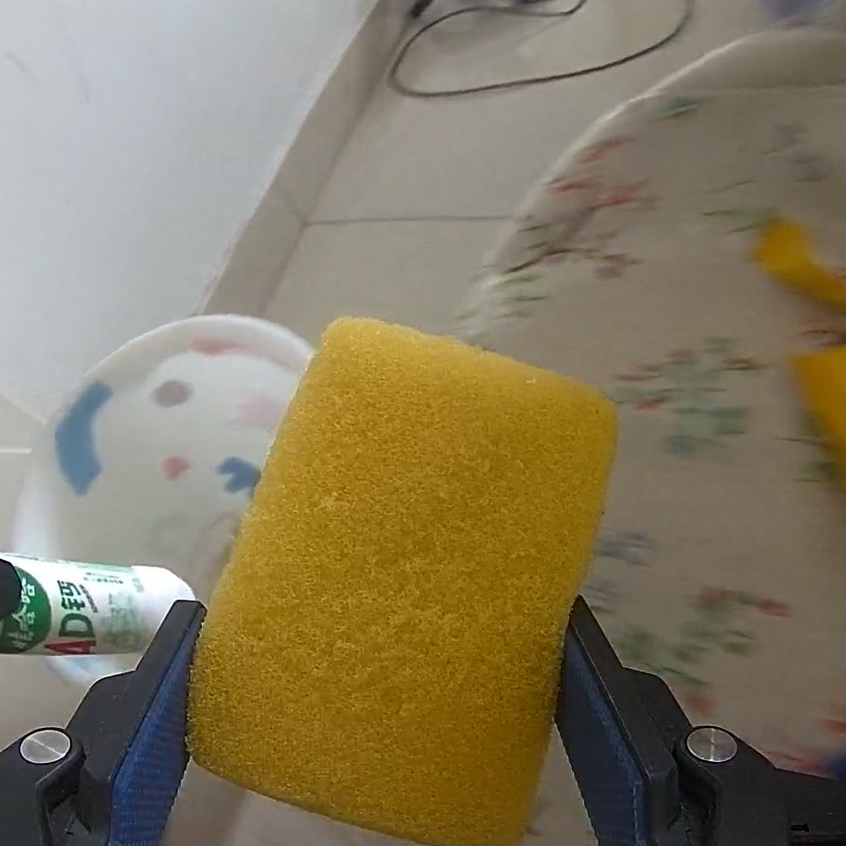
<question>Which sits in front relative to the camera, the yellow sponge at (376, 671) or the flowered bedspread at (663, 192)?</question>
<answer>The yellow sponge</answer>
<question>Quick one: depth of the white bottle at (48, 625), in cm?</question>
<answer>19.1 cm</answer>
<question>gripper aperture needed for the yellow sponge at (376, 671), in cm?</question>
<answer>5.7 cm</answer>
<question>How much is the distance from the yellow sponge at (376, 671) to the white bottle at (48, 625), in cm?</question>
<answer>14.1 cm</answer>
